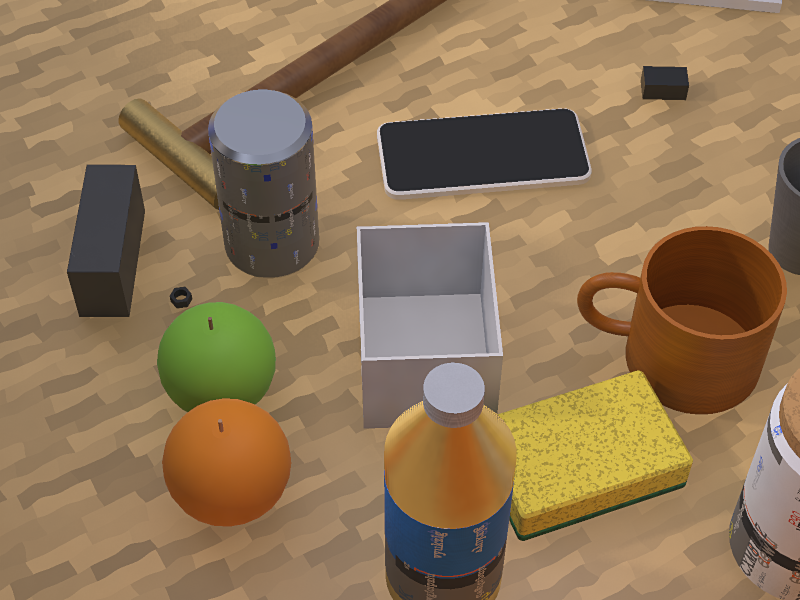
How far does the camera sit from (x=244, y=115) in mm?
941

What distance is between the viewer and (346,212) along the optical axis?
1.053m

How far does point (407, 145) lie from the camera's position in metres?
1.082

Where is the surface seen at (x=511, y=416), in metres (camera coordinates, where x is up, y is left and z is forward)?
(-0.072, -0.069, 0.911)

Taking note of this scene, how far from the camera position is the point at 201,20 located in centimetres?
117.6

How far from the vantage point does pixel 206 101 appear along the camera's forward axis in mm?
1120

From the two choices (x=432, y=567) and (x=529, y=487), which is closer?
(x=432, y=567)

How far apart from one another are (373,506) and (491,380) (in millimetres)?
106

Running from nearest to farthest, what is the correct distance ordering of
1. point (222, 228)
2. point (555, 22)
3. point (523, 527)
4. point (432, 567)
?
1. point (432, 567)
2. point (523, 527)
3. point (222, 228)
4. point (555, 22)

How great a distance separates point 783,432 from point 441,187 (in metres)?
0.360

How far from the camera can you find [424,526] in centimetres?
76.9

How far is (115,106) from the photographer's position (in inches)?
43.96

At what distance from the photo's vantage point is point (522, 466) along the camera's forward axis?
889mm

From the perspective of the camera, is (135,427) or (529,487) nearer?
(529,487)

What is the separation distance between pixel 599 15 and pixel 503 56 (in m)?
0.092

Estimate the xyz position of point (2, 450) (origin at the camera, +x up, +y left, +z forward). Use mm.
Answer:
(-95, 250, 931)

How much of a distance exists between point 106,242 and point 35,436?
13.4cm
